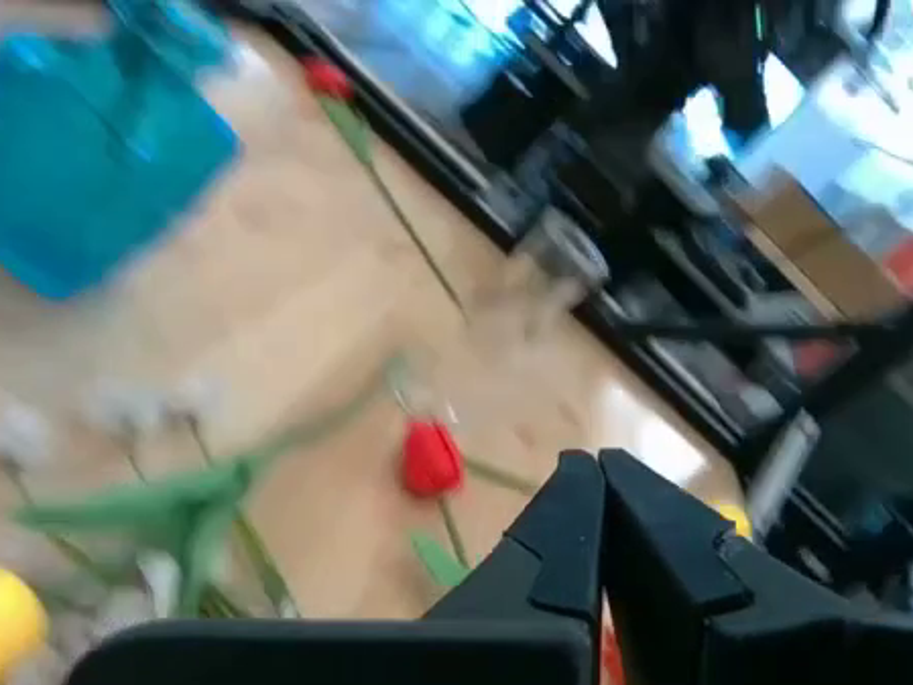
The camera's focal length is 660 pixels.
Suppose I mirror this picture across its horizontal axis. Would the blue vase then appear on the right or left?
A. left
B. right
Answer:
A
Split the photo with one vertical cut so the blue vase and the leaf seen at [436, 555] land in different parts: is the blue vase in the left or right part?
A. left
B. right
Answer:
A
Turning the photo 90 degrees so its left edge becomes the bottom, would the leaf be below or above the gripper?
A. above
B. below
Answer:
B
